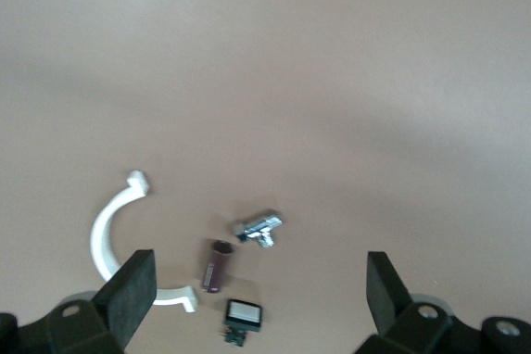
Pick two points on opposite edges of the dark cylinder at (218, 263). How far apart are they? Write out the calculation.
Actual size ~ 6.6 cm
Edges: (211, 292), (224, 241)
Size in the image = sqrt((224 - 211)**2 + (292 - 241)**2) = 53 px
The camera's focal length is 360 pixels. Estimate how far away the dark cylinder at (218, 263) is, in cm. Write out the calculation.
Distance from the camera = focal length * actual size / size in the image = 360 * 6.6 / 53 = 44.8 cm
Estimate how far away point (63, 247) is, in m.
0.466
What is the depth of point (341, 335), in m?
0.521
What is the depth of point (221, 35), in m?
0.419
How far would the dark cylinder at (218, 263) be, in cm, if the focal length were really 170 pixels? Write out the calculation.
Distance from the camera = focal length * actual size / size in the image = 170 * 6.6 / 53 = 21.2 cm
